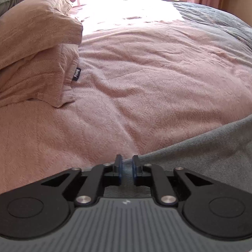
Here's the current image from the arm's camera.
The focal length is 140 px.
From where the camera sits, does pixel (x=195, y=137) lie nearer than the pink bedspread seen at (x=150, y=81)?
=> Yes.
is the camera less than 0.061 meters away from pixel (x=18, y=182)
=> No.
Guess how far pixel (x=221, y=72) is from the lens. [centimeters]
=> 25.4
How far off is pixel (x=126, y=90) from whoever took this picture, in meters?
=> 0.237
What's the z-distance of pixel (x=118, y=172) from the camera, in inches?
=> 4.2
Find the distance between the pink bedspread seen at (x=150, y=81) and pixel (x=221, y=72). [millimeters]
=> 179
